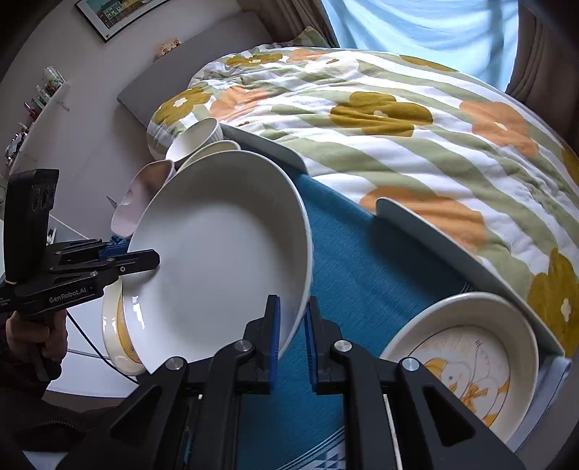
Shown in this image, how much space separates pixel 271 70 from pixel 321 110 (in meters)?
0.458

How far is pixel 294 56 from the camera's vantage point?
0.839m

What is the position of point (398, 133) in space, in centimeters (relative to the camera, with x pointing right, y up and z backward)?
(27.6, 28.8, -46.1)

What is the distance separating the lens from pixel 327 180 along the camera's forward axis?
46.0 cm

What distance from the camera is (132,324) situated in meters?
0.143

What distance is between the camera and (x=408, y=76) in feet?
1.759

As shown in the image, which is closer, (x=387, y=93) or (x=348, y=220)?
(x=348, y=220)

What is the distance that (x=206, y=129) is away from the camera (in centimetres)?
34.6

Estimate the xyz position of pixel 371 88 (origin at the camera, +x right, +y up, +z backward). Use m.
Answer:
(0.272, 0.527, -0.565)

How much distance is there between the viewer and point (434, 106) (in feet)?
1.497

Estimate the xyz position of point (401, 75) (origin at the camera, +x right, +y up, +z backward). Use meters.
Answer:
(0.408, 0.628, -0.550)

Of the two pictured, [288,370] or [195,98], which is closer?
[288,370]

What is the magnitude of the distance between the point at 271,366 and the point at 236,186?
5.13 inches

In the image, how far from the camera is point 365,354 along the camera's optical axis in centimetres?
7.2

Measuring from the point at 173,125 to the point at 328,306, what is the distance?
971 millimetres

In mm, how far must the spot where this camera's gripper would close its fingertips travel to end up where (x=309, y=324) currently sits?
37

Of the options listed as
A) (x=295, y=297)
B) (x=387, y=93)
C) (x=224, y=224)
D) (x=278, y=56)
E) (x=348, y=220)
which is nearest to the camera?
(x=295, y=297)

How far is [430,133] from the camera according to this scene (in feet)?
1.393

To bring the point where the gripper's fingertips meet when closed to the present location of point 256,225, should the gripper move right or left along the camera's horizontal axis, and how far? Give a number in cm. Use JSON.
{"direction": "left", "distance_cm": 2.4}

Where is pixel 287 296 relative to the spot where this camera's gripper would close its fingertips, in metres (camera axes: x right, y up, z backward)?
(-0.003, 0.008, 0.004)

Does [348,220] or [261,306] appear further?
[348,220]

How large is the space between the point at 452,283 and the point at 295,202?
0.157 meters

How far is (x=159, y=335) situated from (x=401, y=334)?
0.185 m

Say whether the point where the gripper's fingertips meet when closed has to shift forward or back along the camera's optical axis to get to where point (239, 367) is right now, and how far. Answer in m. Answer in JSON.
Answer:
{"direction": "back", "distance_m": 0.059}

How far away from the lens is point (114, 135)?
0.880m

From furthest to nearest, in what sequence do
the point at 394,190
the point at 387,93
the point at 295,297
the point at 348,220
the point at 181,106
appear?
1. the point at 181,106
2. the point at 387,93
3. the point at 394,190
4. the point at 348,220
5. the point at 295,297

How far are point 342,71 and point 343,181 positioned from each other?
59.2 cm
